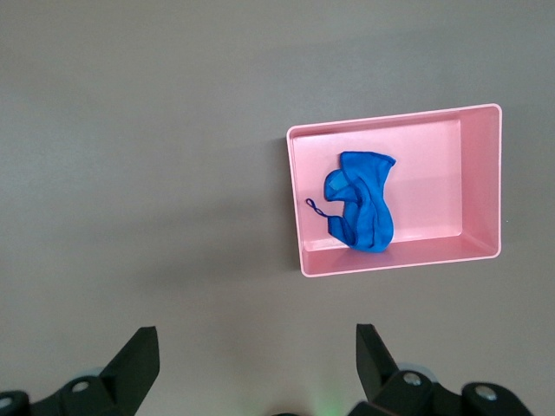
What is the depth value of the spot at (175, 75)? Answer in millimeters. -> 583 mm
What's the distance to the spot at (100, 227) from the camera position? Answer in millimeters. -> 637 mm
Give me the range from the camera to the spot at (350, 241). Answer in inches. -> 23.6 in
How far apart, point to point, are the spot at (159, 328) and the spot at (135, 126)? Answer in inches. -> 15.6 in
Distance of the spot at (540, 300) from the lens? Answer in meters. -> 0.647 m
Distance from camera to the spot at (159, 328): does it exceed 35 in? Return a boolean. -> False
